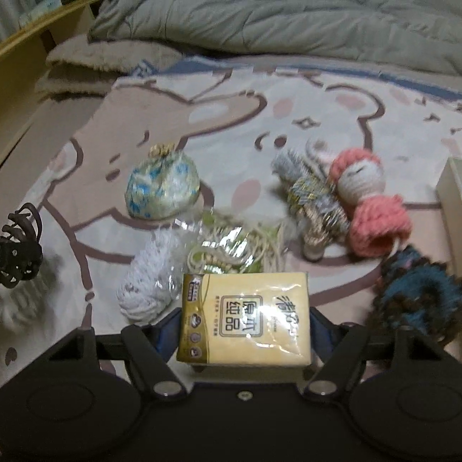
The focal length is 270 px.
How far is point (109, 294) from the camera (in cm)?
23.9
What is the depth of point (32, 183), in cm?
39.4
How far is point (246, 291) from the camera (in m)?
0.13
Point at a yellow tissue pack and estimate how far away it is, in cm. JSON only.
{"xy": [238, 320], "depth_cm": 12.2}
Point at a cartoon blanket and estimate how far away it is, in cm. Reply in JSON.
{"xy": [230, 119], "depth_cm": 35.4}
